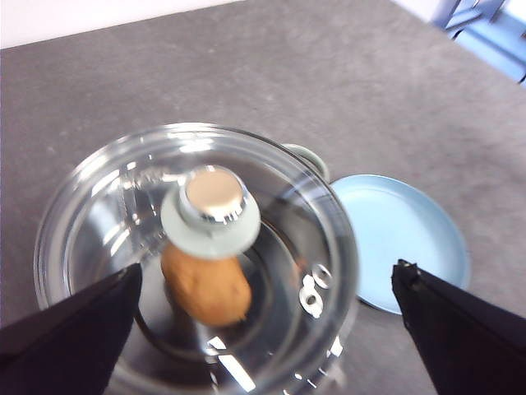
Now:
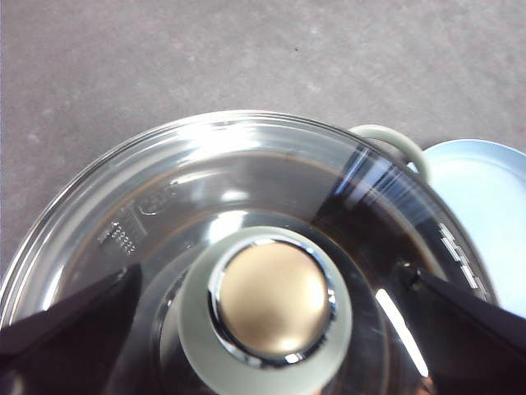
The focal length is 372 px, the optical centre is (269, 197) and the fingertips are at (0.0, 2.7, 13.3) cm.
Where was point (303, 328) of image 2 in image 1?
[228, 202]
